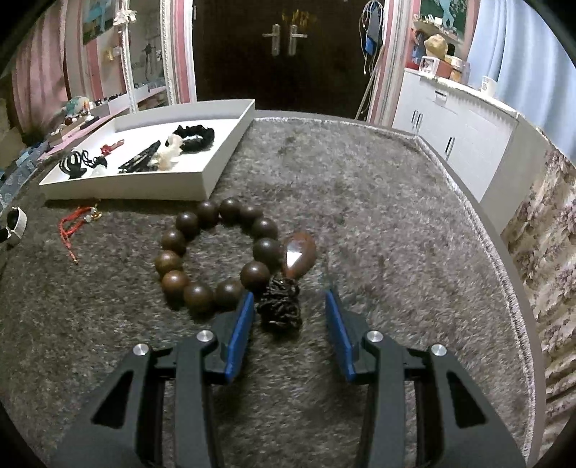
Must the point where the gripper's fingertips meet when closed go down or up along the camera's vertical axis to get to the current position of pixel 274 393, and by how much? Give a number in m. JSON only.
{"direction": "down", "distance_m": 0.046}

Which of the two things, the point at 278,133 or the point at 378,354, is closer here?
the point at 378,354

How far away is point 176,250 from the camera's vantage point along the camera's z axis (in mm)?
146

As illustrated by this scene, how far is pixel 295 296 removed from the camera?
0.125 metres

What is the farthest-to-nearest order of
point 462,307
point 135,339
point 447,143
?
point 447,143 → point 462,307 → point 135,339

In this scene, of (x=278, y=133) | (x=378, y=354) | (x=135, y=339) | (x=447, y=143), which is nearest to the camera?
(x=378, y=354)

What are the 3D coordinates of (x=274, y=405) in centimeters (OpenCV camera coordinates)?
(-0.7, 8.8, 9.1)

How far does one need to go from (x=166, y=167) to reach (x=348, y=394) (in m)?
0.251

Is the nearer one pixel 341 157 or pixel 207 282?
pixel 207 282

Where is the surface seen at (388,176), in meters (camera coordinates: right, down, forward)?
(0.122, -0.073, 0.244)

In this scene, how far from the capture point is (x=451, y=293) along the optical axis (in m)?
0.138

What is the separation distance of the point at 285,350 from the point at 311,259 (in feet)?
0.216

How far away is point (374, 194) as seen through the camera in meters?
0.215

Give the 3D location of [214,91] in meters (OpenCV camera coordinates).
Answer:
(-0.613, -1.208, 1.482)

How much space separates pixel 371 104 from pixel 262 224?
1.803 meters

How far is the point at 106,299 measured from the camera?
0.119m

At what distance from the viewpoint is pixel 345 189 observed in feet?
0.715

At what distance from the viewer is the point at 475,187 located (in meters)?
0.611

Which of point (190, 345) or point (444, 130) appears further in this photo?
point (444, 130)

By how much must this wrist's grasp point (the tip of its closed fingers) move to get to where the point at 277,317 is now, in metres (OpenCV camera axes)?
(-0.007, 0.007, -0.015)

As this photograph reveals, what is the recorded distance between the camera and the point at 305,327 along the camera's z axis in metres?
0.123

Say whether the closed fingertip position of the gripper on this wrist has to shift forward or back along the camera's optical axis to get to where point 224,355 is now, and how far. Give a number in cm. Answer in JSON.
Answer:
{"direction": "back", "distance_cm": 6.3}

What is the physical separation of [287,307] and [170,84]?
5.633 ft

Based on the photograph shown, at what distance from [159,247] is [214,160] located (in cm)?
9.4

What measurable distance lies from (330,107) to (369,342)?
6.172 ft

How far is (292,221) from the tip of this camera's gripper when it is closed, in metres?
0.071

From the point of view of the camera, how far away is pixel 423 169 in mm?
271
